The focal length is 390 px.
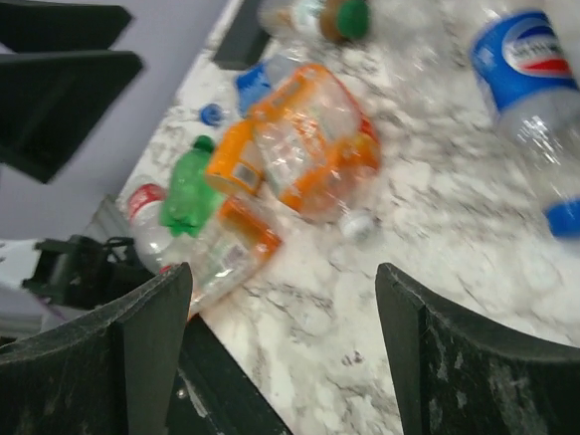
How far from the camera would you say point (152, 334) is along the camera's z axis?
0.109 meters

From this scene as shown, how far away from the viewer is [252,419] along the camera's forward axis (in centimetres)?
38.4

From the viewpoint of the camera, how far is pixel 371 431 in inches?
12.07

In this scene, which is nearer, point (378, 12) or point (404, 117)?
point (404, 117)

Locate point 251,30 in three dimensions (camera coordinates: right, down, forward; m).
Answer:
(-0.059, -0.284, 0.593)

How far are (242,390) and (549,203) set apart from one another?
0.329m

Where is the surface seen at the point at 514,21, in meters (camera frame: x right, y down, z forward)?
(0.168, -0.146, 0.286)

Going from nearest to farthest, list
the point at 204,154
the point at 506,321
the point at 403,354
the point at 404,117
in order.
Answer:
the point at 403,354 → the point at 506,321 → the point at 404,117 → the point at 204,154

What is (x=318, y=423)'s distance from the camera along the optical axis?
338 millimetres

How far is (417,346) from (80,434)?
7.5cm

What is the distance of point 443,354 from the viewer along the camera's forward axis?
78mm

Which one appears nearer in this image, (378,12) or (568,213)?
(568,213)

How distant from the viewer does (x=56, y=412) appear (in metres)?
0.066

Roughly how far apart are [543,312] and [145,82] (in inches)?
28.84

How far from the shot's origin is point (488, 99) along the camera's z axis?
0.294 meters

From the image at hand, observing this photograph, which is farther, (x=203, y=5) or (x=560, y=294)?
(x=203, y=5)

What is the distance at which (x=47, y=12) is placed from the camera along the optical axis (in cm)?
26.2

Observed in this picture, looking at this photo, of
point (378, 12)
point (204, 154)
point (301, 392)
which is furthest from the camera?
point (204, 154)

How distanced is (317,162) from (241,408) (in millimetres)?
260

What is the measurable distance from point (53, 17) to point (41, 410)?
0.288m

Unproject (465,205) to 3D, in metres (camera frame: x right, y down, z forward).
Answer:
(0.146, -0.010, 0.320)

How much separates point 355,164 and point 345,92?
79 millimetres

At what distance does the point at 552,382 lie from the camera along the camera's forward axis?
0.047m
